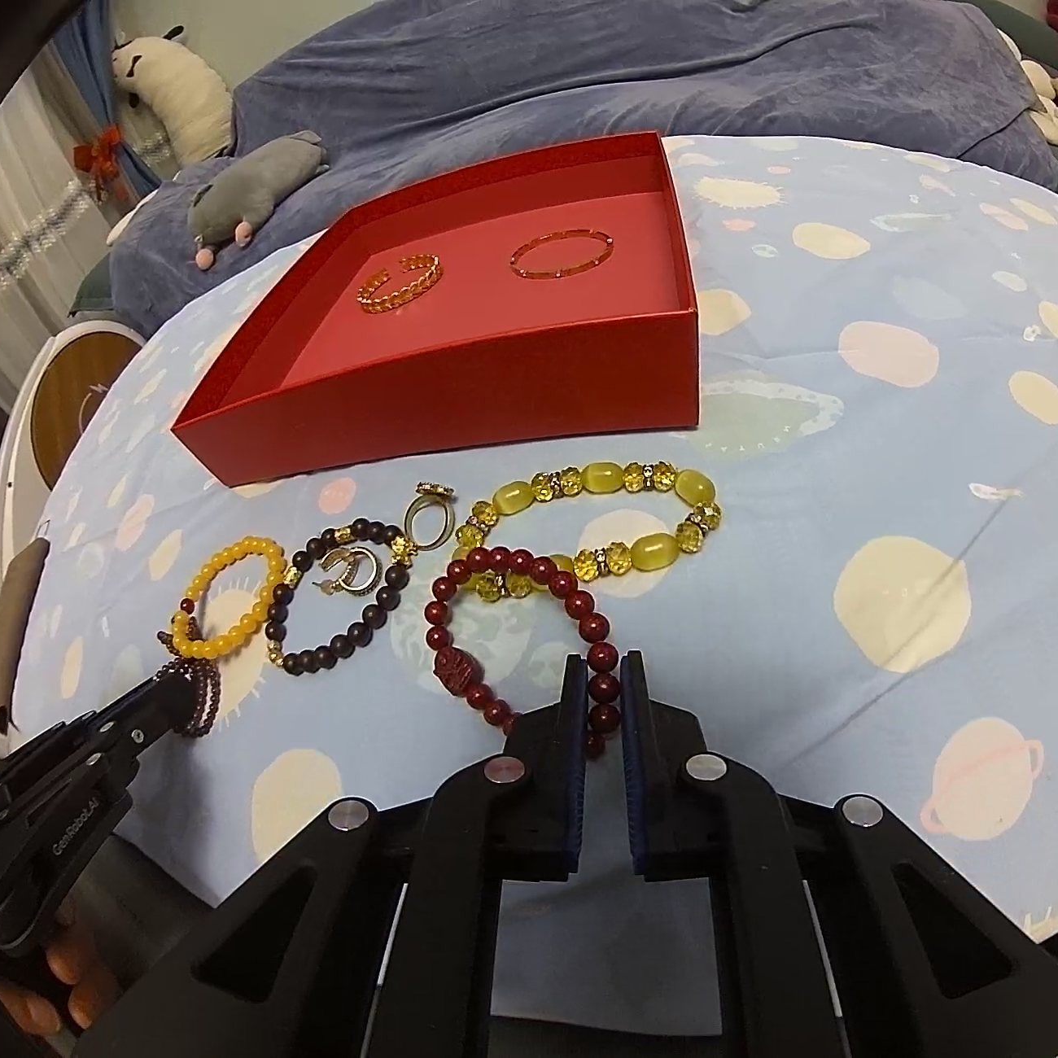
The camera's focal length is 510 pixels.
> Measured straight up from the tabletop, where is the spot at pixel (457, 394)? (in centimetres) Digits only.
3.0
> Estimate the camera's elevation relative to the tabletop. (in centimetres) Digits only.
13.4
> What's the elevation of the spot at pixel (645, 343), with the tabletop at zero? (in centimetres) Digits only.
4.0
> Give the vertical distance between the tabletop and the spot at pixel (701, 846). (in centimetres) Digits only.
5.2
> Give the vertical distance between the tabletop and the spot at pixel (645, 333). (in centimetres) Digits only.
4.4
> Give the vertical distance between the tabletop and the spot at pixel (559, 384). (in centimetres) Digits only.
2.8
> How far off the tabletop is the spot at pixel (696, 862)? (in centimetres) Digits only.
5.1
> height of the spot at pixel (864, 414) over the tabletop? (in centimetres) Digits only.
0.0
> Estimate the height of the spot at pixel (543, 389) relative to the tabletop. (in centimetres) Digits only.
2.6
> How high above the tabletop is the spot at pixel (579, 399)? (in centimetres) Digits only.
1.9
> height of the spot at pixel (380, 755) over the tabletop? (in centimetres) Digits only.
0.0
